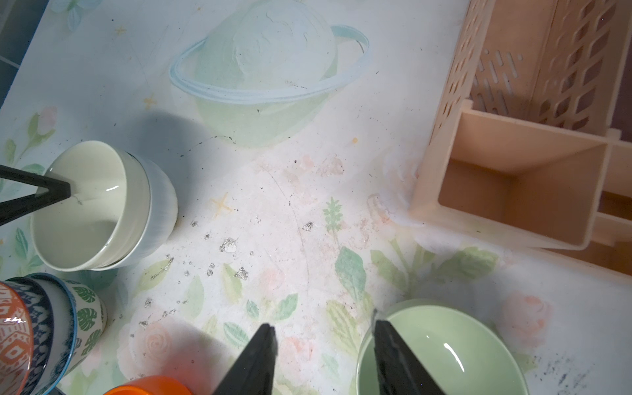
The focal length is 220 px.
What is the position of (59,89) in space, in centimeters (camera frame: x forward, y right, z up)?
(35.6, -41.3, 17.2)

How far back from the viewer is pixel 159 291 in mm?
279

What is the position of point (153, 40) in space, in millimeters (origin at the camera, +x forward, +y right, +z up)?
(333, -246, 228)

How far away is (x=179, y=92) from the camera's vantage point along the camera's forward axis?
31.2 cm

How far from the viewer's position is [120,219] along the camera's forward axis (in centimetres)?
19.7

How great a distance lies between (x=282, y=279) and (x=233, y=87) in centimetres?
24.1

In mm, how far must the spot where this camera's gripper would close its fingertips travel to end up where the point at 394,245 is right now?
163

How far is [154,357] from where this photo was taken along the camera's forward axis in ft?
0.882

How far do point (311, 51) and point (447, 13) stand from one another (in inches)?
6.39

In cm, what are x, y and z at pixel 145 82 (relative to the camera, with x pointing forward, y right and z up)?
(32.6, -25.2, 16.6)

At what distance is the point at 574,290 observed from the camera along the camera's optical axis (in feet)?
0.668

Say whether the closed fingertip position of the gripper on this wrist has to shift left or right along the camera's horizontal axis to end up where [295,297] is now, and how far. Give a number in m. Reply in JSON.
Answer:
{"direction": "left", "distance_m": 0.025}

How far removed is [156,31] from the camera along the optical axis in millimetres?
335

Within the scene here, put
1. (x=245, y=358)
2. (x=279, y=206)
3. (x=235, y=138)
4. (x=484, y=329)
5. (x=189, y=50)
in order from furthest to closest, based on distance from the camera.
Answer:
1. (x=189, y=50)
2. (x=235, y=138)
3. (x=279, y=206)
4. (x=484, y=329)
5. (x=245, y=358)

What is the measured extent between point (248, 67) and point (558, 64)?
328 millimetres

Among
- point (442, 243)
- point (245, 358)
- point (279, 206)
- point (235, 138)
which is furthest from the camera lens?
point (235, 138)

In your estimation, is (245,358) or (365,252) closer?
(245,358)

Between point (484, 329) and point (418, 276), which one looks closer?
point (484, 329)

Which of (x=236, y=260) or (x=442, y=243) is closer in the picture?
(x=442, y=243)

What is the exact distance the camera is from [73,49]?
360 mm

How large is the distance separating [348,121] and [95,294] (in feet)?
1.203

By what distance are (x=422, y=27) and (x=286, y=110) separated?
0.183 metres

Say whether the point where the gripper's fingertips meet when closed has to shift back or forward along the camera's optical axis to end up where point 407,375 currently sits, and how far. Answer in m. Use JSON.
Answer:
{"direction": "back", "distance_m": 0.031}

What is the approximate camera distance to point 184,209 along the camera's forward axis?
0.942 ft

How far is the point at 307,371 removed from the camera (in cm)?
23.6

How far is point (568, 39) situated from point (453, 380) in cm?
30.6

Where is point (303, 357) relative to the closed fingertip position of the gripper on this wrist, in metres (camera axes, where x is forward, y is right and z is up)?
(0.144, -0.015, -0.104)
